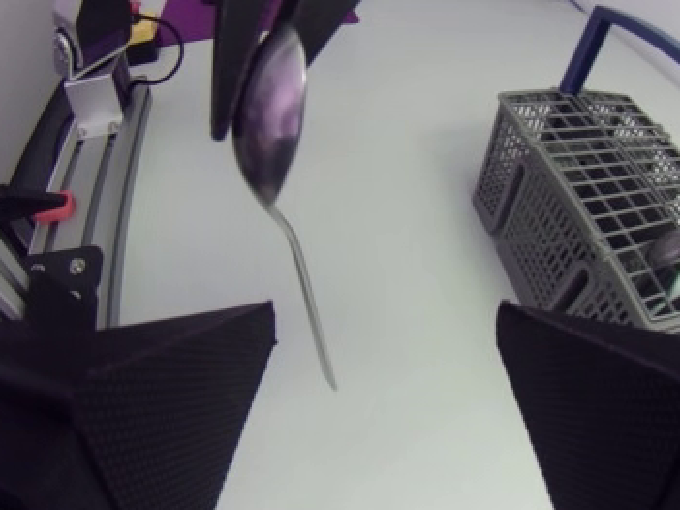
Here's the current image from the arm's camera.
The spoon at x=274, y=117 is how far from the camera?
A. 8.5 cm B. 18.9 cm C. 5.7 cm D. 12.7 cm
A
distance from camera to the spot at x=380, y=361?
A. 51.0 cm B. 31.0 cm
B
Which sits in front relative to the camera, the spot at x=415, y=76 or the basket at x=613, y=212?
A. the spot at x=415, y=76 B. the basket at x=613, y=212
B
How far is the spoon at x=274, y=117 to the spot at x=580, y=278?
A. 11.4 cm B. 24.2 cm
B
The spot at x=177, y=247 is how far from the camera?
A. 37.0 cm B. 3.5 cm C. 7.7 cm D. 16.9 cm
A
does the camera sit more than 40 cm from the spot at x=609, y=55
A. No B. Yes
B
